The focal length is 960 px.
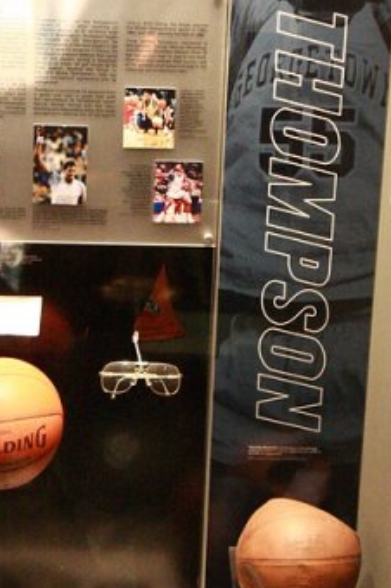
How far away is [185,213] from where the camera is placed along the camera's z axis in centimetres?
241

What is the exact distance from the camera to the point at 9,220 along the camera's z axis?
2385 mm

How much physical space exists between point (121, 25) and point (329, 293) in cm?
86

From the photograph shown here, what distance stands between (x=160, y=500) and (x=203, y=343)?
1.46ft

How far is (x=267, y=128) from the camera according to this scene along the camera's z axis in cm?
236

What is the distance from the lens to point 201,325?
2.50 meters

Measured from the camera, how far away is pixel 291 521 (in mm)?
2273

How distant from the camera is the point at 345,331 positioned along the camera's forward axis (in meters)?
2.52

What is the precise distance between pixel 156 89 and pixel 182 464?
3.23 ft

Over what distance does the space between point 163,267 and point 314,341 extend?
44 cm

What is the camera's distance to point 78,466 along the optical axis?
259 centimetres

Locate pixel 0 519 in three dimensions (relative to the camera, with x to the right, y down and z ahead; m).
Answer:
(-0.51, 0.58, 2.61)

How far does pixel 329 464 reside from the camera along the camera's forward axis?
262 cm

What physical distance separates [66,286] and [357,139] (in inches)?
32.1

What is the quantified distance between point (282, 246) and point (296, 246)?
3 cm

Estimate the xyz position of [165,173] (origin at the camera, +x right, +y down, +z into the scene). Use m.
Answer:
(-0.08, -0.30, 2.37)

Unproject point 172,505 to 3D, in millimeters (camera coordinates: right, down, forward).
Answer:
(-64, 545, 2647)

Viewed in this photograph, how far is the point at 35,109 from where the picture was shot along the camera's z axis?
2.30 metres
